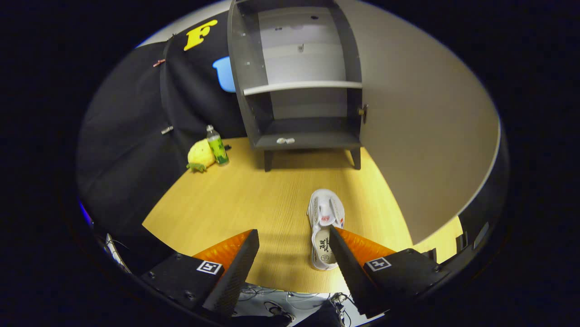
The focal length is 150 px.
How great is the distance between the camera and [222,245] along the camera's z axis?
9.8 cm

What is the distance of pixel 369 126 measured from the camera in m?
0.309

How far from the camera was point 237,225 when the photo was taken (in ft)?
1.188

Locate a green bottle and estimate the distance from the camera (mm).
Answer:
[217,146], 560 mm

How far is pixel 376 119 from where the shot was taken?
0.266 meters

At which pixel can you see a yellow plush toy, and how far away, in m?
[200,156], 0.579 m

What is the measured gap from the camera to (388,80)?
0.575 feet

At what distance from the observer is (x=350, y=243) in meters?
0.103

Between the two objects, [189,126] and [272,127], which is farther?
[189,126]

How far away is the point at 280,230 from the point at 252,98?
0.454m

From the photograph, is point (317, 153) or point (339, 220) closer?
point (339, 220)

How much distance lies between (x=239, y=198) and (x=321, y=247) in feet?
1.023

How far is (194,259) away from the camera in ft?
0.207

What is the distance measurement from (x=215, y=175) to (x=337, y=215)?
50.7cm

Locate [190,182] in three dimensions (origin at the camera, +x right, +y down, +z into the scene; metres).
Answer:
(-0.449, 0.064, 0.536)

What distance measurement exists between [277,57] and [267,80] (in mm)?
135

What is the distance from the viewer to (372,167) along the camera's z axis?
19.33 inches

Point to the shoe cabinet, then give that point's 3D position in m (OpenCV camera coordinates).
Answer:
[299, 77], at (0.023, -0.454, 0.525)

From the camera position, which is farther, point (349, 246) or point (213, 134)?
point (213, 134)

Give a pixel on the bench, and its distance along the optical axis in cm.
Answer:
(235, 200), 43.9 cm

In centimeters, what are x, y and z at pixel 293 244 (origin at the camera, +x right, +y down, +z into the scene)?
(-0.1, 20.0, 30.8)
